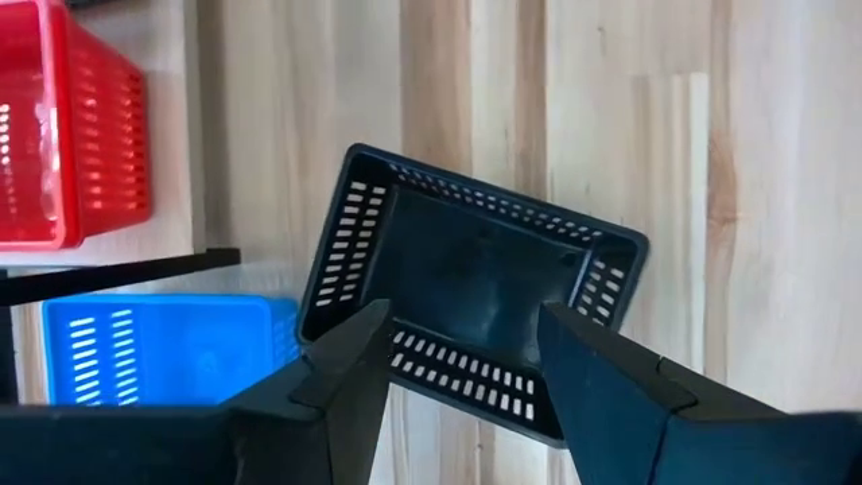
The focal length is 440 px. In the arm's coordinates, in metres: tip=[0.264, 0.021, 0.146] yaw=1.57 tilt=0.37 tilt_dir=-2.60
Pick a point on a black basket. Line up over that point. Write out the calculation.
Black basket: at (470, 291)
Where the gripper would land: (503, 267)
Error right in the image ≈ -0.021 m
Error up in the image ≈ -0.015 m
Image right, in the arm's axes = (cos(yaw), sin(yaw)) = (cos(1.57), sin(1.57)) = (0.001, 1.000)
Image up, in the arm's axes = (-sin(yaw), cos(yaw)) = (-1.000, 0.001)
Move = error right · image right + error up · image up = -0.021 · (0.001, 1.000) + (-0.015) · (-1.000, 0.001) = (0.015, -0.021) m
Target = tip + move = (0.264, 0.021) + (0.015, -0.021) = (0.279, 0.000) m
Length of the move = √(0.015² + (-0.021)²) = 0.026 m
Lined up before moving (within 0.02 m)? 0.026 ≥ 0.02, so no
